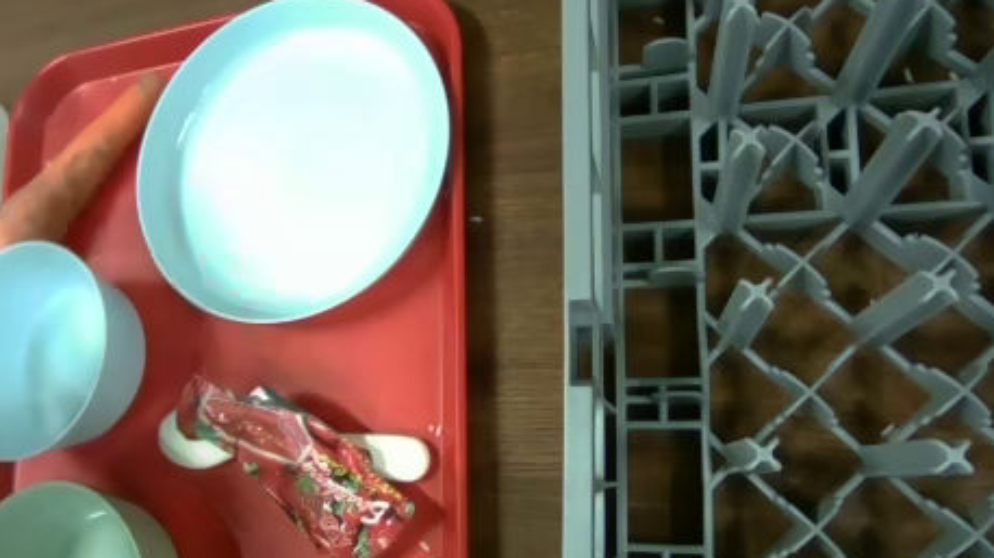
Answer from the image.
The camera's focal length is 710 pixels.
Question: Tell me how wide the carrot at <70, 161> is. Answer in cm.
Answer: ~2.9 centimeters.

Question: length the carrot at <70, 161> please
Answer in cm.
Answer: ~12.1 centimeters.

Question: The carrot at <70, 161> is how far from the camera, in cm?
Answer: ~41.2 centimeters.

